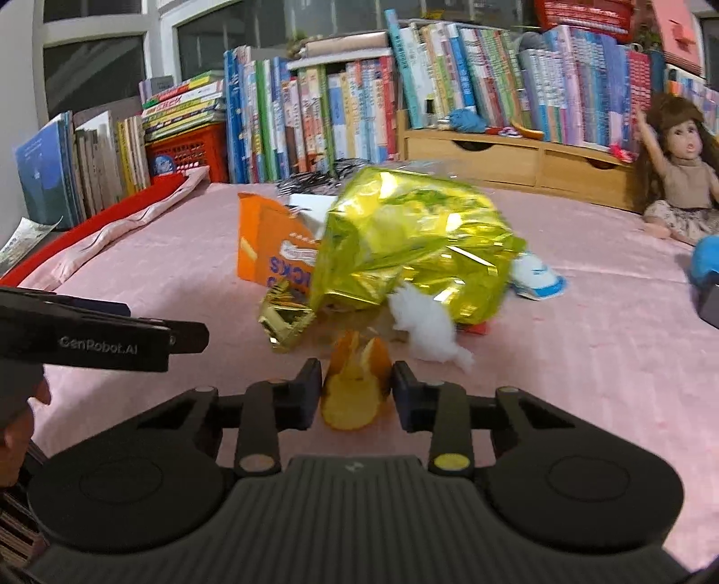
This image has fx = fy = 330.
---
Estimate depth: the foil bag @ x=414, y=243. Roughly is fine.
226mm
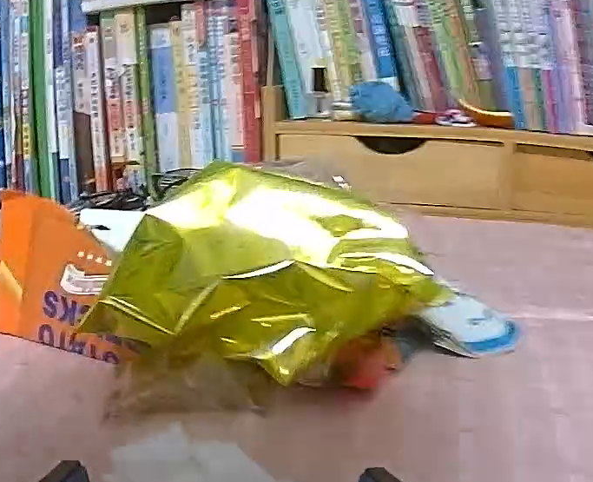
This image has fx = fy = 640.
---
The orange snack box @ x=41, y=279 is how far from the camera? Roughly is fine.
329mm
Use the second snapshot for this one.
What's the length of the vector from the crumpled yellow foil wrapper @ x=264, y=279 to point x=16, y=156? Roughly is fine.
571mm
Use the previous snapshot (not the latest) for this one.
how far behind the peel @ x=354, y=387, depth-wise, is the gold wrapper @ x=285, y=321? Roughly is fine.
96mm
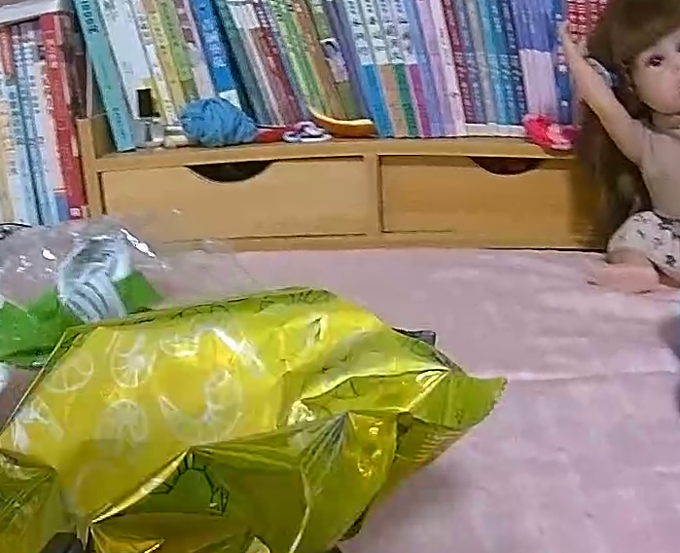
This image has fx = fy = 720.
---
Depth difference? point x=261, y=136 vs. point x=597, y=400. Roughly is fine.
304mm
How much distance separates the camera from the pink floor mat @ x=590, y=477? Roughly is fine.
283mm
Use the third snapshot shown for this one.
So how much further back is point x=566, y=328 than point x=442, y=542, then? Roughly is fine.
188mm
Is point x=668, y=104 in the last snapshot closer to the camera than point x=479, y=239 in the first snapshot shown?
no
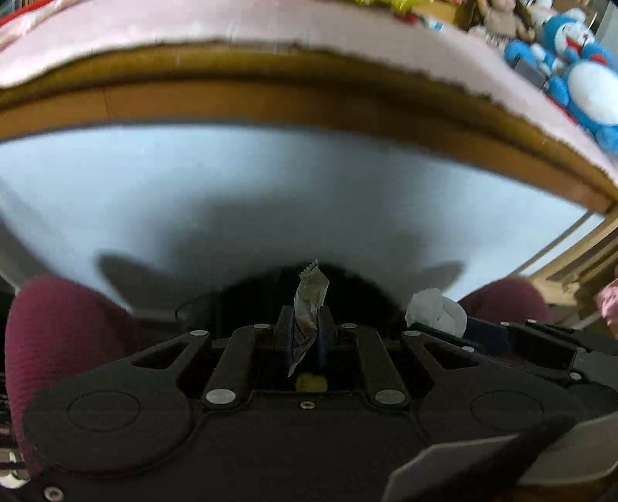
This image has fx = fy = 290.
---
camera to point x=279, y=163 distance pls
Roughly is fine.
261mm
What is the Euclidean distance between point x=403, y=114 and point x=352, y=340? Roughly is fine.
173mm
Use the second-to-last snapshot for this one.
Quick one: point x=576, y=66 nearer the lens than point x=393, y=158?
yes
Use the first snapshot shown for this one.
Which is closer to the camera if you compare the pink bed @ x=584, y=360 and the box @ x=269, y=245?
the pink bed
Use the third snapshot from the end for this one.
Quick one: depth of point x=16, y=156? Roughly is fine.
727mm
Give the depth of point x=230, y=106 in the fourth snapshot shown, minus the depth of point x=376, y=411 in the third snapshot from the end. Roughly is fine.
-88mm
